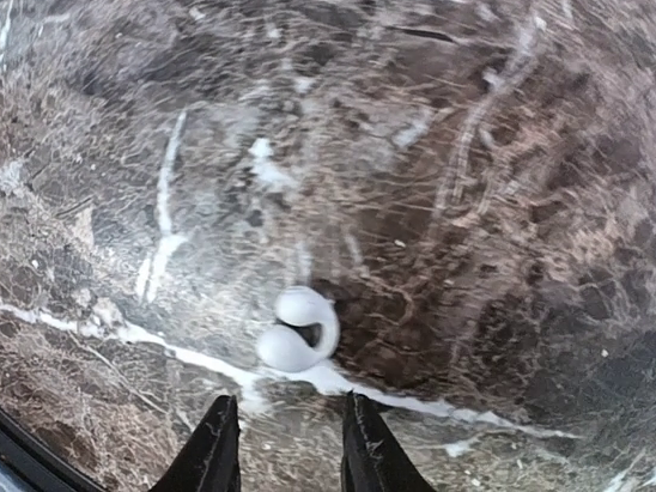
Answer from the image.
Prompt: lateral/vertical alignment correction for the white stemmed earbud
In m, please.
Response: 0.003 meters to the right and 0.007 meters up.

Prompt: The white stemmed earbud: how far in front of the fingers, along the direction the hand points?
[A] 0.034 meters [B] 0.061 meters
Response: A

